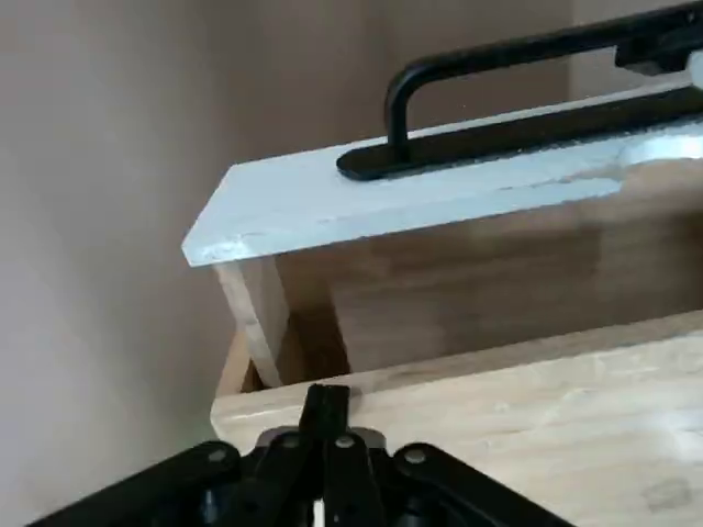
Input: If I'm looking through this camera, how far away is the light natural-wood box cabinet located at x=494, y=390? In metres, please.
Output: around 0.162 metres
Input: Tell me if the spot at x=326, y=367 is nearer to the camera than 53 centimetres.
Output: yes
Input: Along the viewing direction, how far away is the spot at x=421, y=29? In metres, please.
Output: around 0.281 metres
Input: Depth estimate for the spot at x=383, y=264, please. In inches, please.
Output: around 8.5 inches
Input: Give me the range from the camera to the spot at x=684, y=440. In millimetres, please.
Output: around 178 millimetres
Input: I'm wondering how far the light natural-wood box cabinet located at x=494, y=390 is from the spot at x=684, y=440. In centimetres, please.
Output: around 9.1 centimetres
